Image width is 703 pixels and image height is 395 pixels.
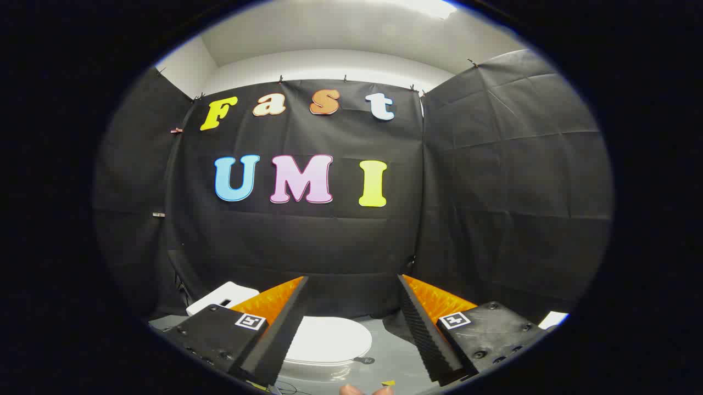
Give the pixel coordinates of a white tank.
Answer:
(222, 297)

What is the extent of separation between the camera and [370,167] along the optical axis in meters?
1.063

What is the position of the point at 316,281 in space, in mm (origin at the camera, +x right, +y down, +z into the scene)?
(-255, 592, 997)

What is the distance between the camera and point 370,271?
1.050 meters

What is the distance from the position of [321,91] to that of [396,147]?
73.7 cm

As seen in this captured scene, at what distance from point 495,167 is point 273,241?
1317 millimetres

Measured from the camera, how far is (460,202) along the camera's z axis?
85.7cm

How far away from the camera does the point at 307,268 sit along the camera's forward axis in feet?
3.239

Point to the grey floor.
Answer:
(390, 351)

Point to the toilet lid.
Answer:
[328,340]

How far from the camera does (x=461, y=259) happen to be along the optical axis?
79.5cm

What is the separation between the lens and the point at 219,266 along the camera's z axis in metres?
0.861

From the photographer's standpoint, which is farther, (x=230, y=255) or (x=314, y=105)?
(x=314, y=105)

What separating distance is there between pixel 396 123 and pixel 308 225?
973mm

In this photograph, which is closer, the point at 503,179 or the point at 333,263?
the point at 503,179

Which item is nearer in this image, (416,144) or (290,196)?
(290,196)

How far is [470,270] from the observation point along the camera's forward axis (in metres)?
0.721

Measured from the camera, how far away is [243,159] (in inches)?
36.42

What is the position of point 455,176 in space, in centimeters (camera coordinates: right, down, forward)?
(56.9, -15.8, 89.6)

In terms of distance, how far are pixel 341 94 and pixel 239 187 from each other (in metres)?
1.013
